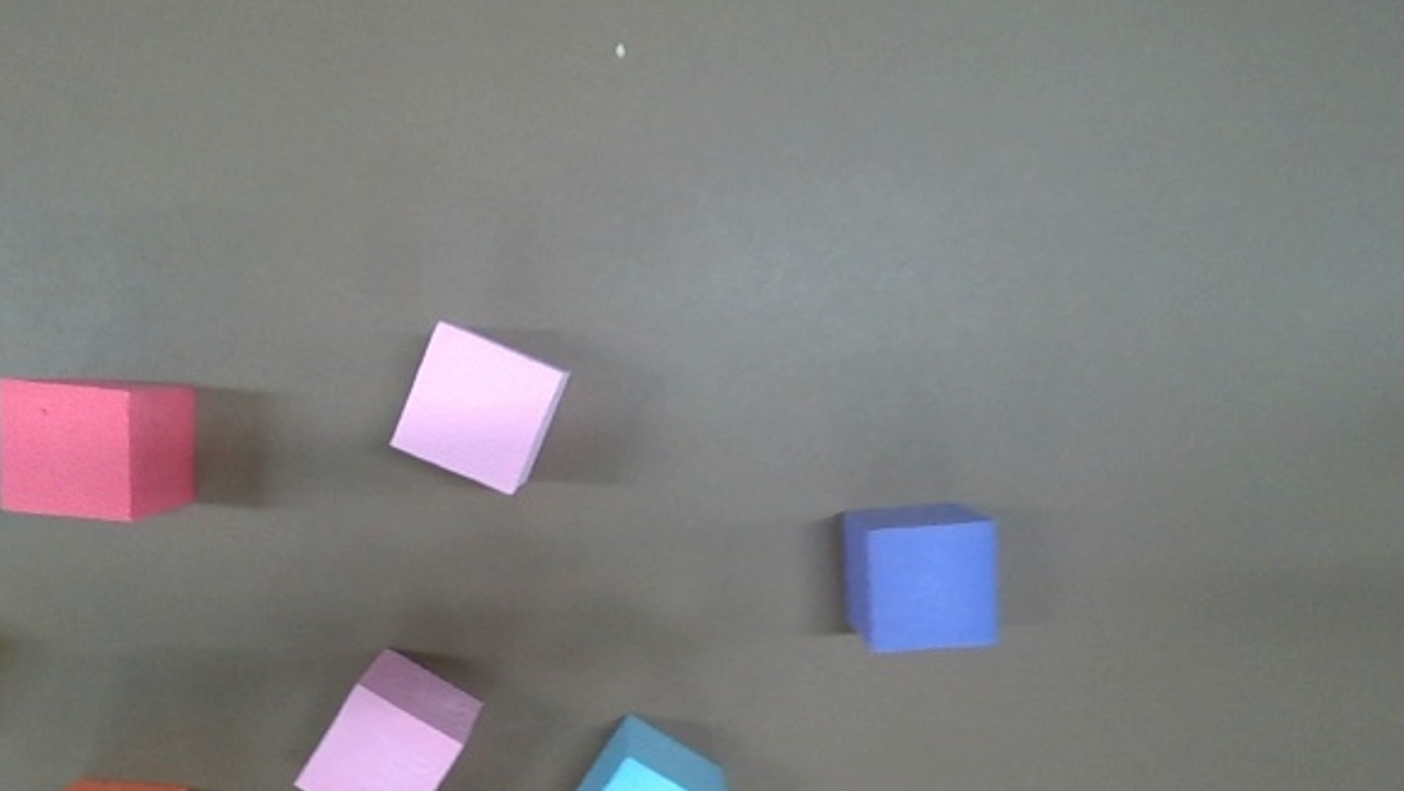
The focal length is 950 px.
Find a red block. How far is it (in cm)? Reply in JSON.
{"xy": [100, 451], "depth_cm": 42.0}
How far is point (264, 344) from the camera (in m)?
0.474
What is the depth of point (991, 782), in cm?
52.0
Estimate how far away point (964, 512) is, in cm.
47.8
